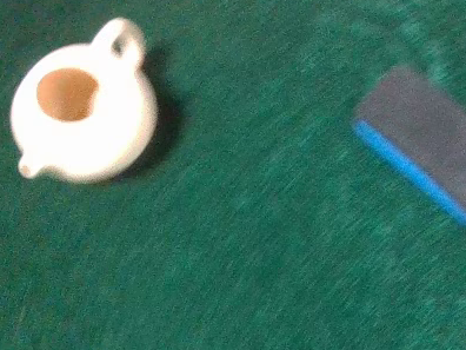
> Width across the cream teapot, please. I need it in cm. Answer in JSON.
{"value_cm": 9.3}
> What's the camera's distance to the cream teapot (cm)? Answer in JSON.
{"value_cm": 49.8}
